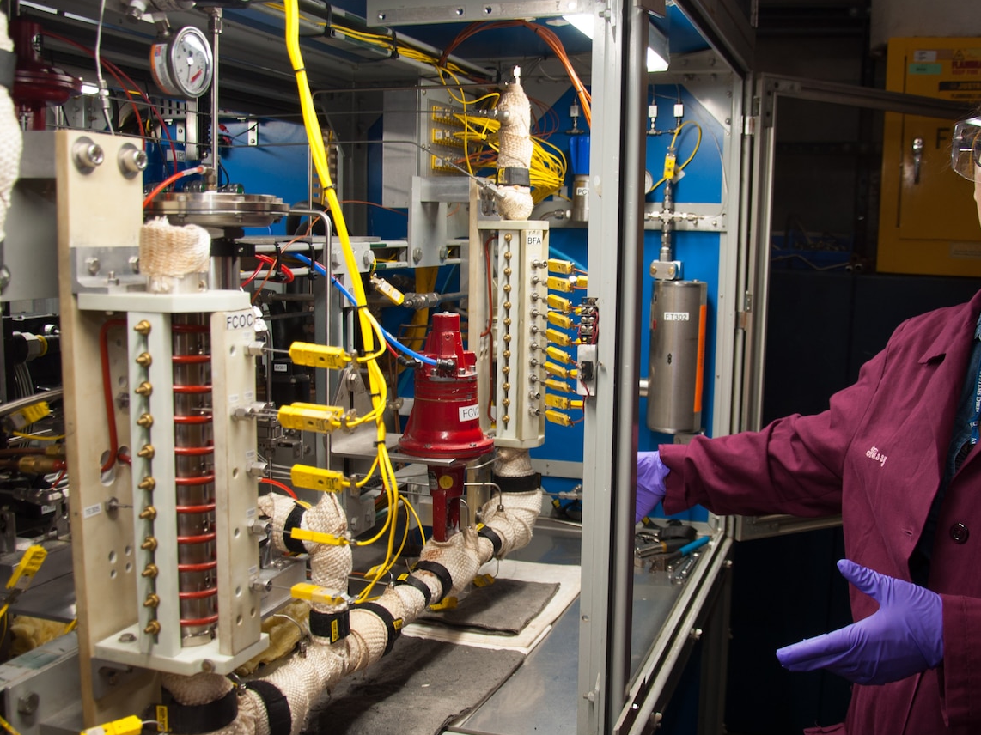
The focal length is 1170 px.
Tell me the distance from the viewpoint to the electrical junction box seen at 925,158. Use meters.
1.96 meters
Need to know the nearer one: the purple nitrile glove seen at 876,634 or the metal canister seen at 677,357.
the purple nitrile glove
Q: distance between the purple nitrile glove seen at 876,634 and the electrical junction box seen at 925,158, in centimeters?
128 centimeters
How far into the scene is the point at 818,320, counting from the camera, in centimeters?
204 centimeters
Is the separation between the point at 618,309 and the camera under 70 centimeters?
no
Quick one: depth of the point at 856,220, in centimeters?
241 centimeters
